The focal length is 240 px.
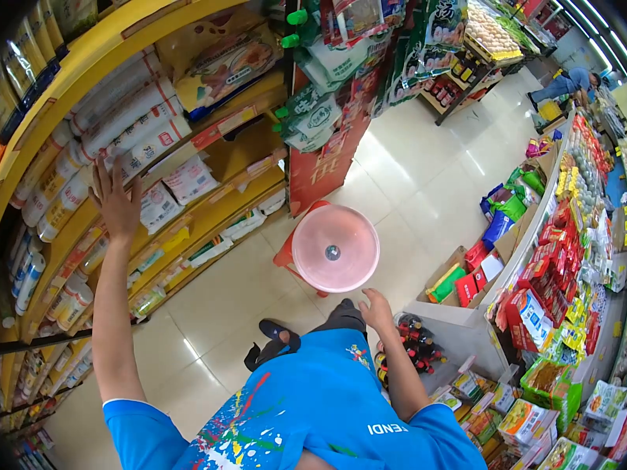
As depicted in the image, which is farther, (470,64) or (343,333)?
(470,64)

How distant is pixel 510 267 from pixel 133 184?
1.235 meters

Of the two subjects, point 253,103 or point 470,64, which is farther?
point 470,64

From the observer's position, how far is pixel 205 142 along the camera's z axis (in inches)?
17.50

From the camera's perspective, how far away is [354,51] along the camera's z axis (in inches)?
13.40

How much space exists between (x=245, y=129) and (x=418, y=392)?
847 mm

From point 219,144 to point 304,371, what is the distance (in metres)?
0.680

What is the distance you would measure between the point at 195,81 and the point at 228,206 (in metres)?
0.621

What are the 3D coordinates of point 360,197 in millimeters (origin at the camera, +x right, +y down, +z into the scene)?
(307, -246, 1565)

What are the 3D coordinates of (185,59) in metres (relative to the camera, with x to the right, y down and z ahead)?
(-0.255, -0.351, 0.335)

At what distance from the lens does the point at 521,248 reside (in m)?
0.763

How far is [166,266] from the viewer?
0.881 meters

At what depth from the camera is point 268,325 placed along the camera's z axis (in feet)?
4.351

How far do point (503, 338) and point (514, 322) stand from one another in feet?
0.262

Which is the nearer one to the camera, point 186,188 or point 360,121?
point 186,188

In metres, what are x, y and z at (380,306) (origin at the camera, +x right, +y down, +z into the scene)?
(0.158, 0.169, 0.539)

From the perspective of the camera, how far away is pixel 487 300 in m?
0.688

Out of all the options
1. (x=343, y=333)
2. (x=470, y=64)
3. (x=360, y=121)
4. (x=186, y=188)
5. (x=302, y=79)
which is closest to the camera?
(x=302, y=79)

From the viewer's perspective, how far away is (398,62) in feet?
1.553

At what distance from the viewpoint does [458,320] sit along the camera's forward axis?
2.885 feet

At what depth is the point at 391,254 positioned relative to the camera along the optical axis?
1504mm

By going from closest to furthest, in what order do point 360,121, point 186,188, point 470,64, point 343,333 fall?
point 186,188, point 343,333, point 360,121, point 470,64

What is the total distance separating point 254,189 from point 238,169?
25.6 centimetres
